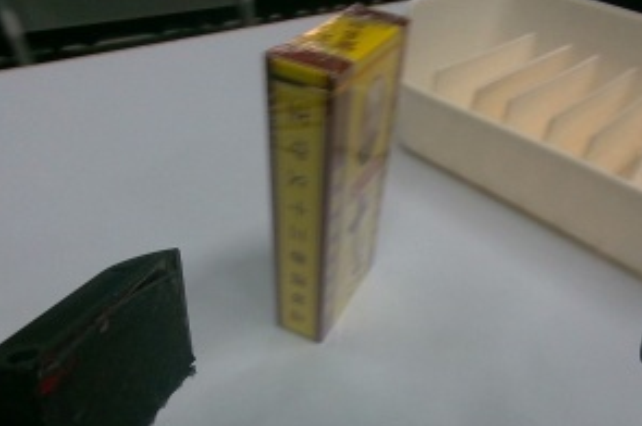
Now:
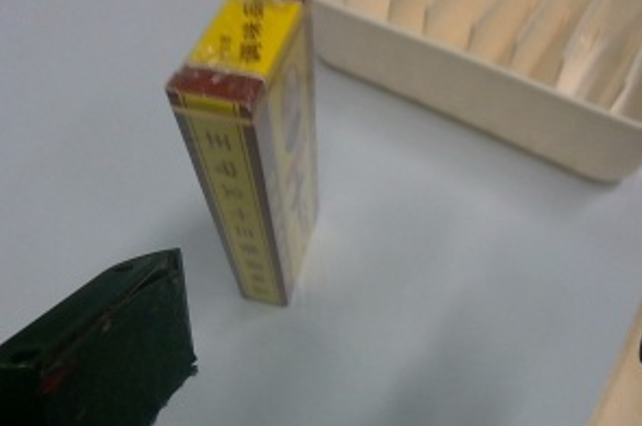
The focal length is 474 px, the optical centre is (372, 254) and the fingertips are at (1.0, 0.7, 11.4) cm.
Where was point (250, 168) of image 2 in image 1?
[322, 151]
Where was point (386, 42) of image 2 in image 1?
[465, 129]
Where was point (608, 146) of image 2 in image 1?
out of view
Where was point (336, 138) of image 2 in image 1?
[402, 209]
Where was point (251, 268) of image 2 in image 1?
[294, 284]
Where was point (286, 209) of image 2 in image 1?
[343, 224]
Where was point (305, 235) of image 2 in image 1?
[355, 277]
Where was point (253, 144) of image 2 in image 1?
[330, 120]
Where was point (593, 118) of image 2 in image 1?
out of view
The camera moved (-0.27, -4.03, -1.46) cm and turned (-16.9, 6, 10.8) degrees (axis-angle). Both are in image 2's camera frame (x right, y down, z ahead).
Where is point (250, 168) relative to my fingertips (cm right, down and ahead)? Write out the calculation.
Match in image 1: (322, 151)
Lens distortion: small
Corrected for the turn = (322, 151) rotated by (16.9, -6, -10.8) degrees = (227, 5)
Parallax in y = 5 − 168 = -163 px
Pixels from centre = 5 − 254 = -249 px
Depth = (focal length × move down − pixels from centre × move ahead) ÷ parallax = (474 × (-4.03) − (-249) × (-1.46)) ÷ (-163) = (-1910.22 − 363.54) ÷ (-163) = -2273.76 ÷ (-163) = 13.9 cm
Right of the camera = (x − centre x) × depth ÷ focal length = (250 − 372) × 13.9 ÷ 474 = -3.6 cm
Down from the camera = (y − centre y) × depth ÷ focal length = (168 − 254) × 13.9 ÷ 474 = -2.5 cm
Offset = (right, down, depth) − fingertips = (-3.6, -2.5, 13.9) − (1.0, 0.7, 11.4) = (-4.6, -3.2, 2.5) cm
Between the fingers? no
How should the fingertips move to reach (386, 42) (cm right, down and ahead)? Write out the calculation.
Match in image 1: (465, 129)
Lens distortion: small
Corrected for the turn = (465, 129) rotated by (16.9, -6, -10.8) degrees = (381, -48)
Parallax in y = -48 − 42 = -90 px
Pixels from centre = -48 − 254 = -302 px
Depth = (focal length × move down − pixels from centre × move ahead) ÷ parallax = (474 × (-4.03) − (-302) × (-1.46)) ÷ (-90) = (-1910.22 − 440.92) ÷ (-90) = -2351.14 ÷ (-90) = 26.1 cm
Right of the camera = (x − centre x) × depth ÷ focal length = (386 − 372) × 26.1 ÷ 474 = 0.8 cm
Down from the camera = (y − centre y) × depth ÷ focal length = (42 − 254) × 26.1 ÷ 474 = -11.7 cm
Offset = (right, down, depth) − fingertips = (0.8, -11.7, 26.1) − (1.0, 0.7, 11.4) = (-0.2, -12.4, 14.7) cm
Between the fingers? no
